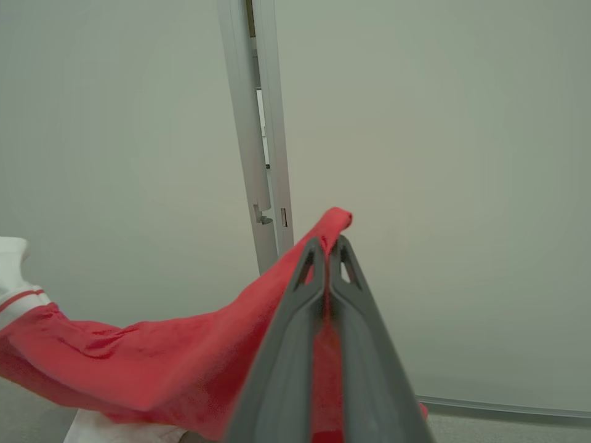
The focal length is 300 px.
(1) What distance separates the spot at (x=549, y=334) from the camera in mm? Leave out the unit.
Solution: 492
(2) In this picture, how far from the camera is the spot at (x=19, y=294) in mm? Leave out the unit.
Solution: 233
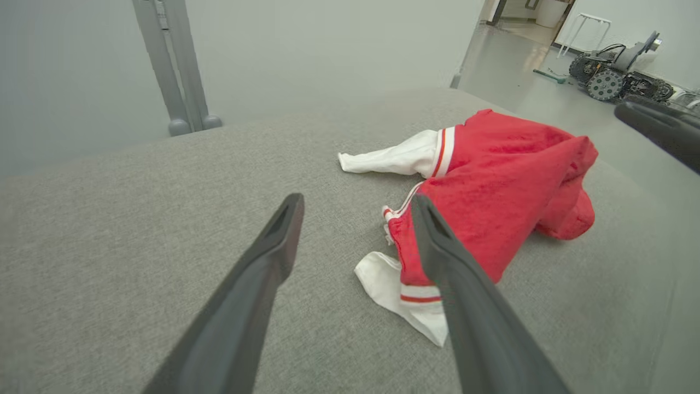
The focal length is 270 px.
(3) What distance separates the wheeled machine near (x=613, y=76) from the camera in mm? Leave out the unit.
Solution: 2067
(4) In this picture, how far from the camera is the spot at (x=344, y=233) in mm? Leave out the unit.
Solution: 229
